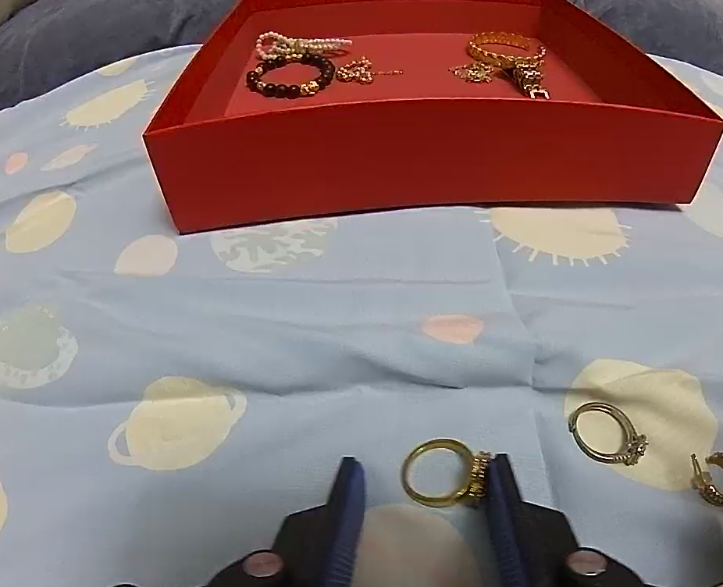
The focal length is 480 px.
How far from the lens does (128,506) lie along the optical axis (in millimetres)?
119

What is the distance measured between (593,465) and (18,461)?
0.186m

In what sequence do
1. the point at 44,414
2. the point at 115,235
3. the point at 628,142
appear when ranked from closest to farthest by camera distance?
1. the point at 44,414
2. the point at 628,142
3. the point at 115,235

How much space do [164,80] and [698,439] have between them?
0.385 meters

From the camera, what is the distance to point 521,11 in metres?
0.335

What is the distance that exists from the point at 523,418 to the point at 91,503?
0.437ft

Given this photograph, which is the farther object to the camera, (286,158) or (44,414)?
(286,158)

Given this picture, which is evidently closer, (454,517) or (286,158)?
(454,517)

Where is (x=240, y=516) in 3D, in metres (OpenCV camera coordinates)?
(-0.034, 0.058, 0.117)

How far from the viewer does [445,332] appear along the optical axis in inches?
5.79

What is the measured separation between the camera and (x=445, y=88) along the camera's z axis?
280 millimetres

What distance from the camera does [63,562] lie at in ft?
0.349

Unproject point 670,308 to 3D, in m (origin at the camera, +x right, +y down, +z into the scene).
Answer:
(0.117, 0.003, 0.159)

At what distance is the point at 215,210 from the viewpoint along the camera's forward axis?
7.45 inches

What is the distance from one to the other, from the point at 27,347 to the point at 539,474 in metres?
0.188

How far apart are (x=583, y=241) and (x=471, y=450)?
10.6 cm

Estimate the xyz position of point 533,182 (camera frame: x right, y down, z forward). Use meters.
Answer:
(0.070, -0.048, 0.189)

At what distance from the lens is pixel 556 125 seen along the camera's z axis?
16.7 cm

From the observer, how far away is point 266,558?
0.076 m

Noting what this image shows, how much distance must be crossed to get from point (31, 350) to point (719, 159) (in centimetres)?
37.7

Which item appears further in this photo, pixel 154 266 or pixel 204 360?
pixel 154 266

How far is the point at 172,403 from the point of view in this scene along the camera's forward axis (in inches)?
5.57

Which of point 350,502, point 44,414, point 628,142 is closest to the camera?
point 350,502
